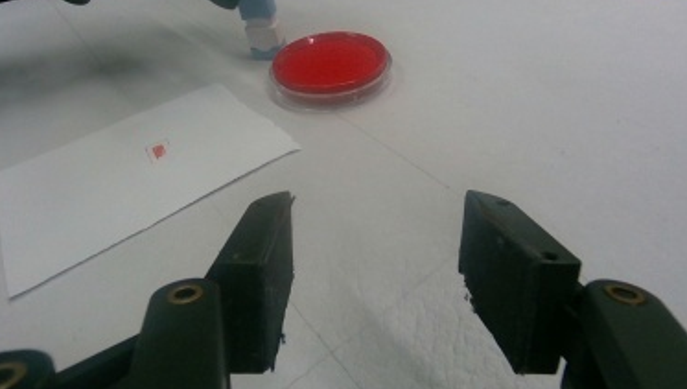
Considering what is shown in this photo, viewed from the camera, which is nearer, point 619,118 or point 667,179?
point 667,179

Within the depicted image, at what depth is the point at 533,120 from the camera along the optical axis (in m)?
0.223

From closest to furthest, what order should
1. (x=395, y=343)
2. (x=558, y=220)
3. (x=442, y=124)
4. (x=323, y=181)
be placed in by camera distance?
1. (x=395, y=343)
2. (x=558, y=220)
3. (x=323, y=181)
4. (x=442, y=124)

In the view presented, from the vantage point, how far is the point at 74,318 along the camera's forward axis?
160 millimetres

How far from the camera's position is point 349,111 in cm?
24.5

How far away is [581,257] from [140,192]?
209 mm

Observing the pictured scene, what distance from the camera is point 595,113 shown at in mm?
222

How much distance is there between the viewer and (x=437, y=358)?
5.34 inches

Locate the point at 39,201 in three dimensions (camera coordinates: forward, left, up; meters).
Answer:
(0.211, 0.162, -0.004)

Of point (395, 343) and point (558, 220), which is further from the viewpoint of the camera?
point (558, 220)

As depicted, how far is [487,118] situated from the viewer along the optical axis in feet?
0.747

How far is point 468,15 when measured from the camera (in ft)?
1.068

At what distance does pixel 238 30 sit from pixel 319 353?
296 millimetres

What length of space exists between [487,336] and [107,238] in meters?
0.172

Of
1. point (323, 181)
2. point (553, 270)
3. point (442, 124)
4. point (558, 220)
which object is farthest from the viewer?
point (442, 124)

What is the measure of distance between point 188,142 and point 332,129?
3.37 inches

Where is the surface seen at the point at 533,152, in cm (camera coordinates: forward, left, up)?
(20.5, -9.7, 2.2)

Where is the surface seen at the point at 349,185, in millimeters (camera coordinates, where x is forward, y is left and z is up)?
(199, -3, 5)

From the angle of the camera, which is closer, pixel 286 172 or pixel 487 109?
pixel 286 172

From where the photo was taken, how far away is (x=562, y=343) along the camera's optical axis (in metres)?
0.072

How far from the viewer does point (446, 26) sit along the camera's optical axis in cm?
31.5

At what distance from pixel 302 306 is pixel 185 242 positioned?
0.219ft

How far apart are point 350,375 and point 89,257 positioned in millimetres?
132
